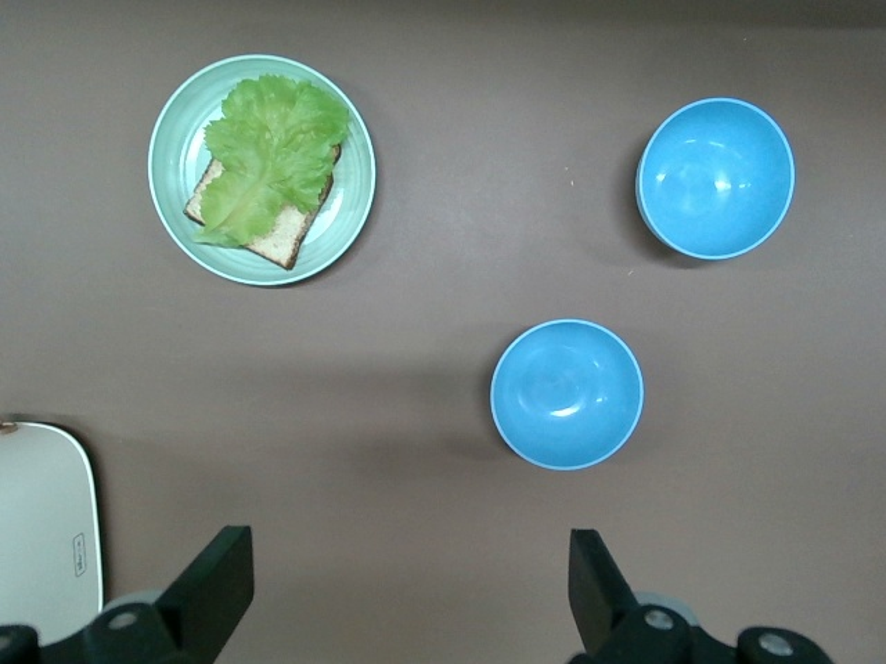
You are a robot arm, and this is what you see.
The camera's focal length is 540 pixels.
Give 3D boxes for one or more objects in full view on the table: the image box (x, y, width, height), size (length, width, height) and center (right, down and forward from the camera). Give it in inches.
- light green plate: [148, 55, 229, 231]; [7.8, 7.8, 0.8]; [-6.4, -5.7, 19.3] in
- blue bowl: [635, 98, 160, 162]; [5.1, 4.7, 2.0]; [9.3, -5.2, 18.8] in
- blue bowl: [490, 320, 154, 150]; [5.2, 5.0, 1.8]; [4.4, 2.2, 19.5] in

